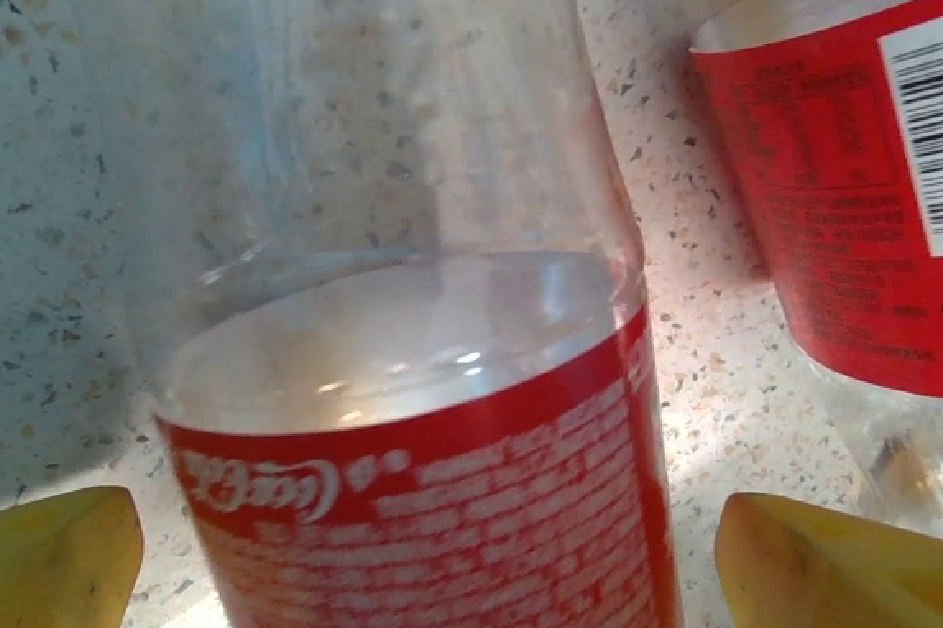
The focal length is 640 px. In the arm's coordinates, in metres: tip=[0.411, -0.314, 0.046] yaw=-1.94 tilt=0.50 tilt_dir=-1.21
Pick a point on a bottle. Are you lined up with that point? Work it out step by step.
Bottle: at (378, 226)
Going straight down, the gripper lands at: (425, 525)
Error right in the picture ≈ 0.002 m
Error up in the picture ≈ 0.043 m
Picture right, in the arm's axes = (cos(yaw), sin(yaw)) = (cos(-1.94), sin(-1.94)) = (-0.361, -0.933)
Picture up, in the arm's axes = (-sin(yaw), cos(yaw)) = (0.933, -0.361)
Move = error right × picture right + error up × picture up = 0.002 × (-0.361, -0.933) + 0.043 × (0.933, -0.361) = (0.039, -0.017) m
New position = tip + move = (0.411, -0.314) + (0.039, -0.017) = (0.450, -0.331) m
Distance to move = √(0.039² + (-0.017)²) = 0.043 m
Lined up (within 0.02 m)? 0.043 ≥ 0.02, so no
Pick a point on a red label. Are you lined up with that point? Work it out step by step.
Red label: at (832, 114)
Going straight down, the gripper lands at: (425, 525)
Error right in the picture ≈ 0.056 m
Error up in the picture ≈ 0.059 m
Picture right, in the arm's axes = (cos(yaw), sin(yaw)) = (cos(-1.94), sin(-1.94)) = (-0.361, -0.933)
Picture up, in the arm's axes = (-sin(yaw), cos(yaw)) = (0.933, -0.361)
Move = error right × picture right + error up × picture up = 0.056 × (-0.361, -0.933) + 0.059 × (0.933, -0.361) = (0.035, -0.074) m
New position = tip + move = (0.411, -0.314) + (0.035, -0.074) = (0.446, -0.388) m
Distance to move = √(0.035² + (-0.074)²) = 0.082 m
Lined up (within 0.02 m)? 0.082 ≥ 0.02, so no
